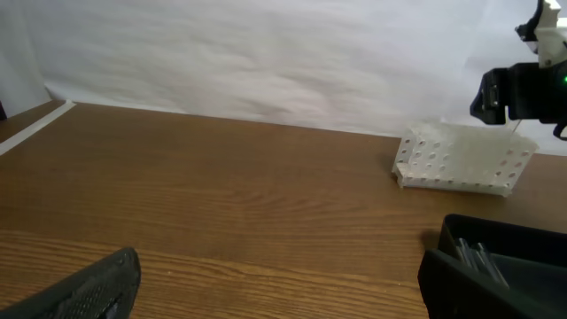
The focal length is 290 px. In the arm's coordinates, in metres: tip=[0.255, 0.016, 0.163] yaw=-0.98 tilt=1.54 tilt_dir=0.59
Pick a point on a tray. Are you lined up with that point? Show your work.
Tray: pixel (531, 245)
Spot straight below the gripper: below the picture
Error right in the picture ~ 0.294 m
Error up in the picture ~ 0.194 m
Picture right, in the arm's axes = (cos(yaw), sin(yaw)) = (cos(-0.98), sin(-0.98)) = (0.557, -0.830)
Picture up, in the arm's axes = (-sin(yaw), cos(yaw)) = (0.830, 0.557)
Move = error right * picture right + error up * picture up = 0.294 * (0.557, -0.830) + 0.194 * (0.830, 0.557) = (0.325, -0.136) m
Target = tip + move = (0.255, 0.016) + (0.325, -0.136) = (0.580, -0.120) m
Length of the move = sqrt(0.325**2 + (-0.136)**2) = 0.352 m
Lined up (within 0.02 m)? 0.352 >= 0.02, so no
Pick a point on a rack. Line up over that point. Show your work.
Rack: pixel (465, 159)
Spot straight below the gripper: below the picture
Error right in the picture ~ 0.274 m
Error up in the picture ~ 0.334 m
Picture right, in the arm's axes = (cos(yaw), sin(yaw)) = (cos(-0.98), sin(-0.98)) = (0.557, -0.830)
Picture up, in the arm's axes = (-sin(yaw), cos(yaw)) = (0.830, 0.557)
Move = error right * picture right + error up * picture up = 0.274 * (0.557, -0.830) + 0.334 * (0.830, 0.557) = (0.430, -0.041) m
Target = tip + move = (0.255, 0.016) + (0.430, -0.041) = (0.685, -0.025) m
Length of the move = sqrt(0.430**2 + (-0.041)**2) = 0.432 m
Lined up before moving (within 0.02 m)? 0.432 >= 0.02, so no
